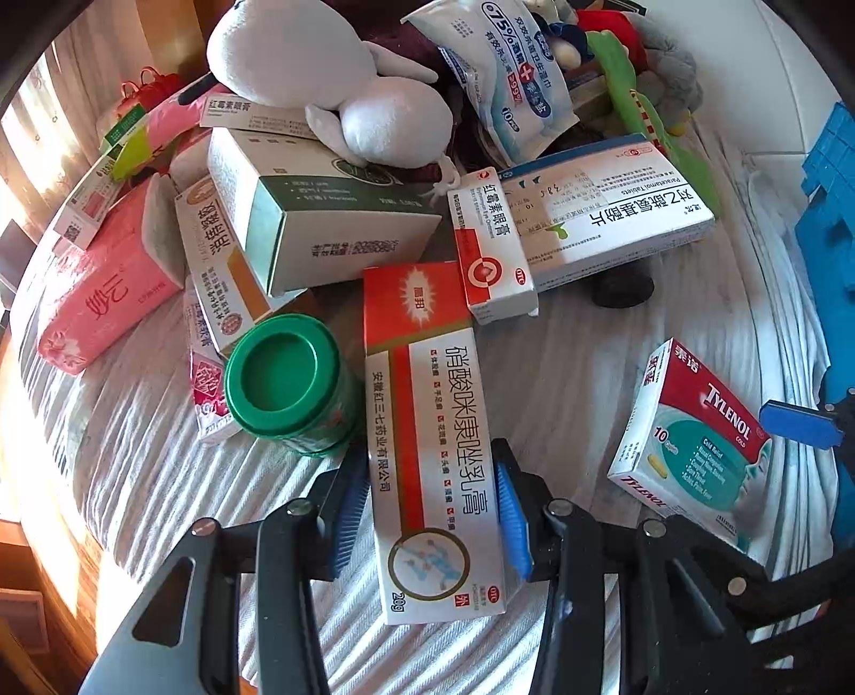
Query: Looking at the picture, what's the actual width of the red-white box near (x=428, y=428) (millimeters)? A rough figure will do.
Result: 41 mm
